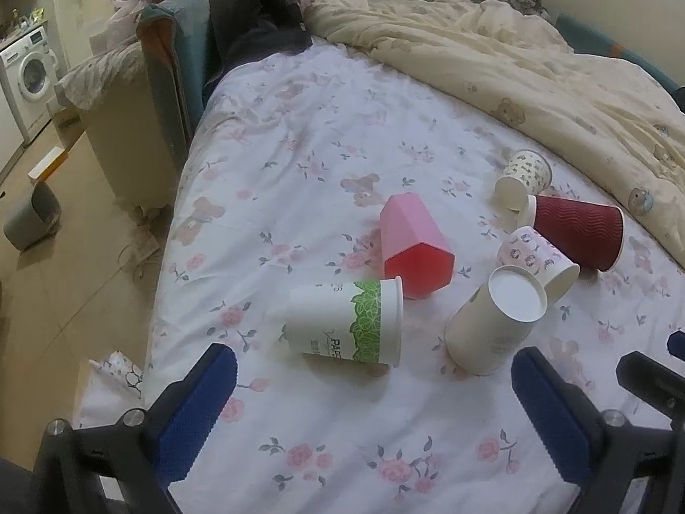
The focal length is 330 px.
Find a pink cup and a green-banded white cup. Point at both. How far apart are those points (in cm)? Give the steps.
Pink cup: at (413, 246), depth ≈ 26.3 cm
Green-banded white cup: at (347, 323), depth ≈ 22.0 cm
Offset in the image plane ≈ 7.3 cm
Depth offset = 26.3 - 22.0 = 4.3 cm
Straight-line distance = √(offset in the image plane² + depth offset²) = √(7.3² + 4.3²) = 8.5 cm
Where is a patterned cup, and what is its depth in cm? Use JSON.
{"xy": [540, 258], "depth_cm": 28.3}
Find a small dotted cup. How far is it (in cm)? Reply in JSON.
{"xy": [522, 177], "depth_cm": 38.0}
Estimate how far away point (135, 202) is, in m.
0.801
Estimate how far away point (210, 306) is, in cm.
25.3
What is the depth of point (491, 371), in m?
0.261
